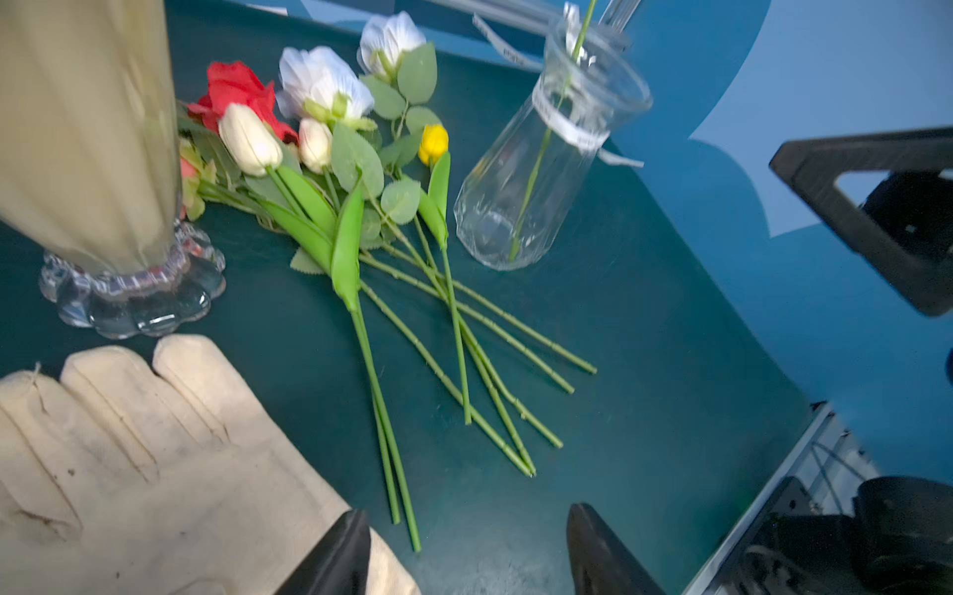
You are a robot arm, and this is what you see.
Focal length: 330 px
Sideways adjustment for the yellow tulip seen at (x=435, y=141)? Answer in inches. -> left by 1.5 inches
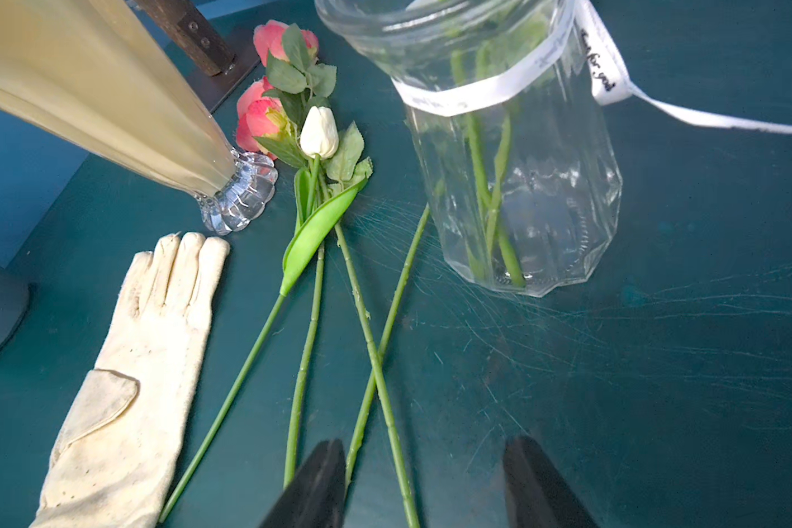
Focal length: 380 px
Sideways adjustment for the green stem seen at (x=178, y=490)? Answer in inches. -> left by 6.8 inches
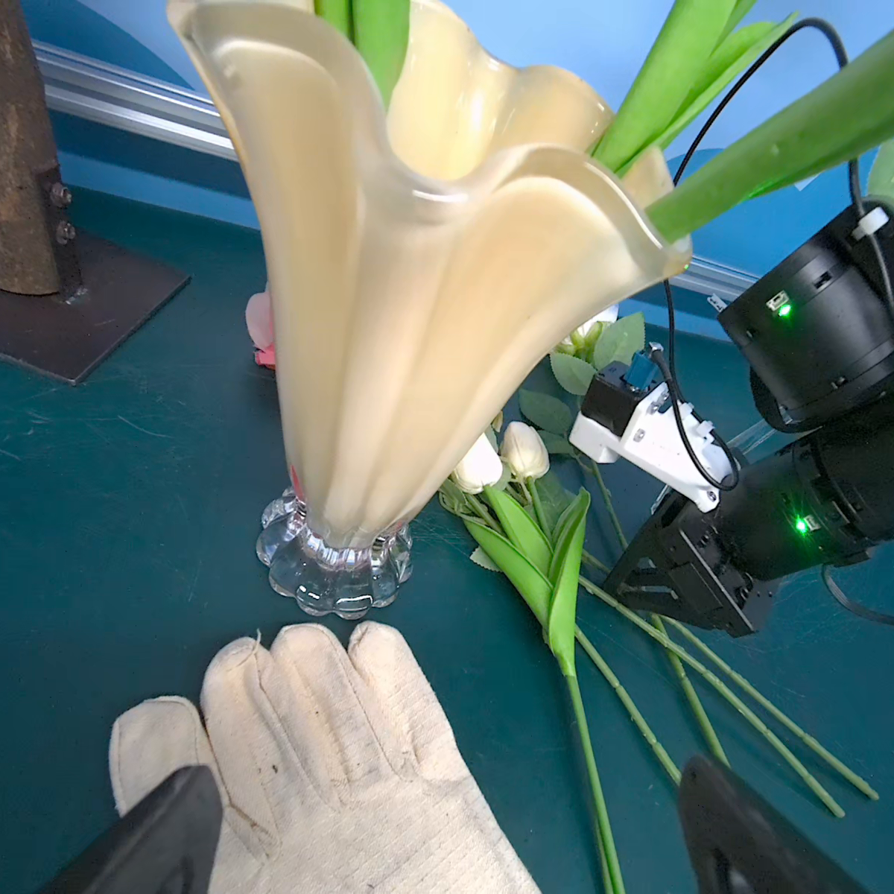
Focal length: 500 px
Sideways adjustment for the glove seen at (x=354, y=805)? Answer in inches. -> left by 1.6 inches
